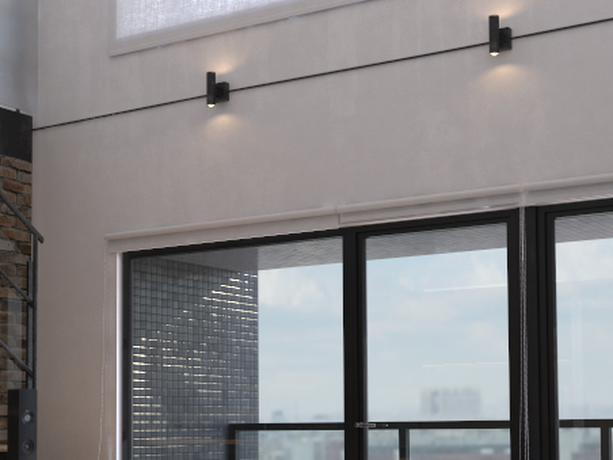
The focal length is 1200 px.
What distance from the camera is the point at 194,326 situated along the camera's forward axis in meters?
6.87

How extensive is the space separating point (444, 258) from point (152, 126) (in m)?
2.06

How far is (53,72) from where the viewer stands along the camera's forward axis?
7657mm

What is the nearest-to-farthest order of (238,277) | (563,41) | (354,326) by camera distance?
1. (563,41)
2. (354,326)
3. (238,277)

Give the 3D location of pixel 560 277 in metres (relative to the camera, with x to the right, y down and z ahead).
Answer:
(1.21, 0.22, 5.70)

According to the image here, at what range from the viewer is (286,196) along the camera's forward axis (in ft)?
21.5

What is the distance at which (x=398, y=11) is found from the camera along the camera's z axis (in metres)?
6.31

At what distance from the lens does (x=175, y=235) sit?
6.93 meters

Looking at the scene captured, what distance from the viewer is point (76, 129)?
7.49m

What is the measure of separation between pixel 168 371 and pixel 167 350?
0.12 metres

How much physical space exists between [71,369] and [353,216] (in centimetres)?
213

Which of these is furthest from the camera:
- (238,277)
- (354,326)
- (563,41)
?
(238,277)

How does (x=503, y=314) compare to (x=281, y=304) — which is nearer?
(x=503, y=314)

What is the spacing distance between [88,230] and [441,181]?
2.38 meters

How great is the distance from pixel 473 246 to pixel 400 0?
4.39 feet

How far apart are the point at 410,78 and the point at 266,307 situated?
4.80 ft

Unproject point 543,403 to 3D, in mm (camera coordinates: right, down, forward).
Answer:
(1124, 821, 5615)

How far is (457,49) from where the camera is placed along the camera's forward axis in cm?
607

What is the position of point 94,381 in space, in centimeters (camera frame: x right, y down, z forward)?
(-126, 90, 715)

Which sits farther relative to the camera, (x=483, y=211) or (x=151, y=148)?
(x=151, y=148)

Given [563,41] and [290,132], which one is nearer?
[563,41]

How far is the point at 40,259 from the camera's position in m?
7.53

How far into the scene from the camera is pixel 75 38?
7.59 meters
